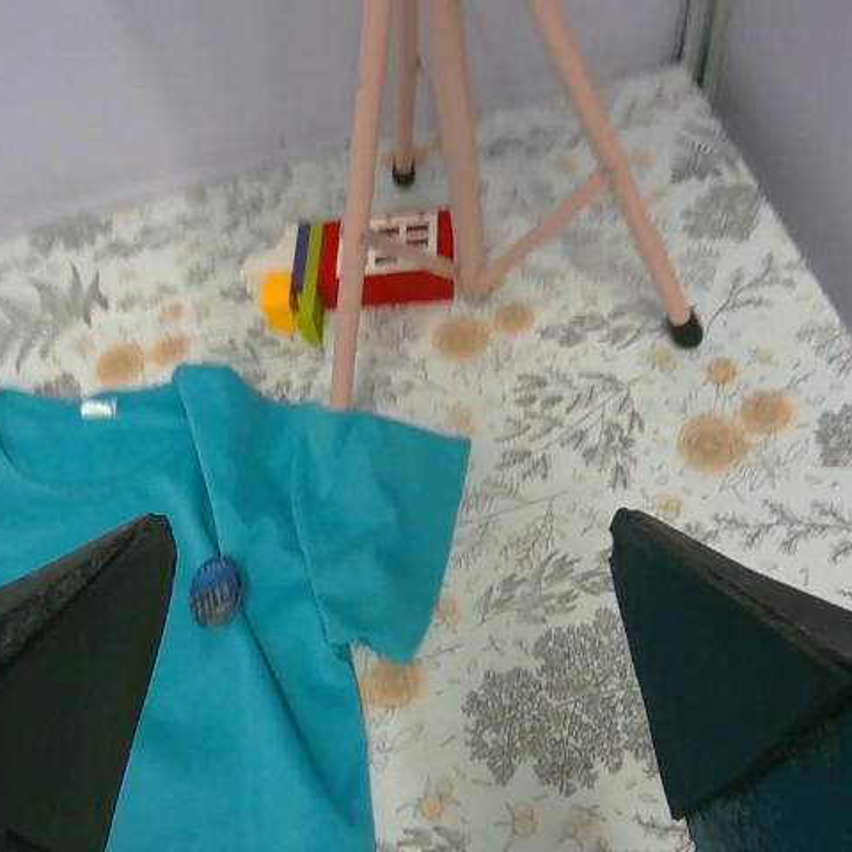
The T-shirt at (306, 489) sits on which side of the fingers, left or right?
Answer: left
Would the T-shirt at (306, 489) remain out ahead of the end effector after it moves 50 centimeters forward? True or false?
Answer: false
